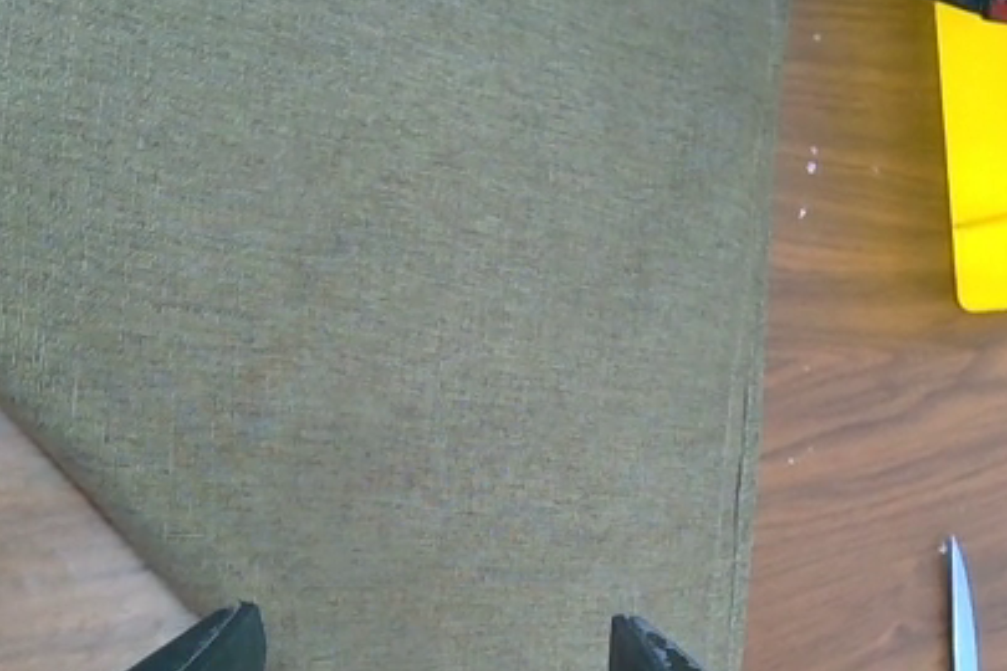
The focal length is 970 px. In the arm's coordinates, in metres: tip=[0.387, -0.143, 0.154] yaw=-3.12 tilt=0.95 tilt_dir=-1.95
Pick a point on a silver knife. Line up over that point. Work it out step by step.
Silver knife: at (963, 627)
Spot straight below the gripper: (213, 566)
Error right in the picture ≈ 0.343 m
Error up in the picture ≈ -0.043 m
Picture right, in the arm's axes = (cos(yaw), sin(yaw)) = (cos(-3.12), sin(-3.12)) = (-1.000, -0.022)
Picture up, in the arm's axes = (-sin(yaw), cos(yaw)) = (0.022, -1.000)
Move = error right × picture right + error up × picture up = 0.343 × (-1.000, -0.022) + (-0.043) × (0.022, -1.000) = (-0.344, 0.035) m
Target = tip + move = (0.387, -0.143) + (-0.344, 0.035) = (0.043, -0.108) m
Distance to move = √((-0.344)² + 0.035²) = 0.346 m
Lined up to begin with (within 0.02 m)? 0.346 ≥ 0.02, so no
